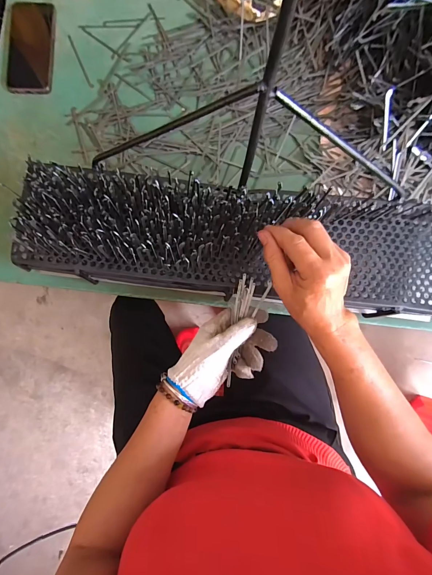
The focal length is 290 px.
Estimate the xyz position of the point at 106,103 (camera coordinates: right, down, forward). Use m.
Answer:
(-0.194, -0.317, 0.510)

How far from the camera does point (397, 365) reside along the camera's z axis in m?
1.10

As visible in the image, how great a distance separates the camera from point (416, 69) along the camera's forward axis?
0.50 m

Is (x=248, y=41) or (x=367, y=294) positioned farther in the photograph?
(x=248, y=41)

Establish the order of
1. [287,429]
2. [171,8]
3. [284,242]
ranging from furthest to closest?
[171,8] > [287,429] > [284,242]

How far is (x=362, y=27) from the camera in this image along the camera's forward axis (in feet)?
1.71

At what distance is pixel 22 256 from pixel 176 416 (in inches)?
11.72

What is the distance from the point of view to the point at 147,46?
53.5 cm

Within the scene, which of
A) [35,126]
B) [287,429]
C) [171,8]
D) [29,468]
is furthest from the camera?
[29,468]

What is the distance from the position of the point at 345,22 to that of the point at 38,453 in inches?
56.82

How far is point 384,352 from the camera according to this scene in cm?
110.9

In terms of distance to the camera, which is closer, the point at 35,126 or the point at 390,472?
the point at 390,472

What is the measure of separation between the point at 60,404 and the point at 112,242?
925 millimetres

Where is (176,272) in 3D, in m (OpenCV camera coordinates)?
(-0.054, -0.017, 0.381)

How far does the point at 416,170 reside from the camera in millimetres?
493

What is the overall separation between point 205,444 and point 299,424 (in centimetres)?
15.4

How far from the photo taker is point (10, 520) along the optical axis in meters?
0.95

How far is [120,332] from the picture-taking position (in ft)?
1.96

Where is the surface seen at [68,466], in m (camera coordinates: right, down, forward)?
(-0.552, 0.675, 0.968)

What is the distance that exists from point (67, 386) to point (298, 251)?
104.9cm

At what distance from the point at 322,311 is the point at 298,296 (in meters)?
0.03

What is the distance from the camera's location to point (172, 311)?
3.596ft
